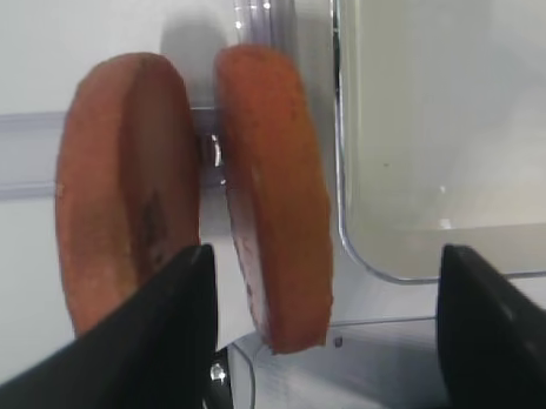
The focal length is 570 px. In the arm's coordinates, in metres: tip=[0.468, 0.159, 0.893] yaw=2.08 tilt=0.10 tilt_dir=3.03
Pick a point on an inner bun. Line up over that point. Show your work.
Inner bun: pixel (274, 194)
Where the gripper would land: (324, 230)
Gap right in the picture ~ -0.012 m
Gap up in the picture ~ 0.010 m
Picture right, in the arm's axes = (cos(yaw), sin(yaw)) = (cos(2.08), sin(2.08)) = (-0.487, 0.873)
Picture up, in the arm's axes = (-sin(yaw), cos(yaw)) = (-0.873, -0.487)
Move = gap right * picture right + gap up * picture up = -0.012 * (-0.487, 0.873) + 0.010 * (-0.873, -0.487) = (-0.003, -0.015) m
New position = tip + move = (0.468, 0.159) + (-0.003, -0.015) = (0.465, 0.144) m
Distance to move = sqrt((-0.003)**2 + (-0.015)**2) = 0.015 m
Lined up already (within 0.02 m)? 0.015 < 0.02, so yes
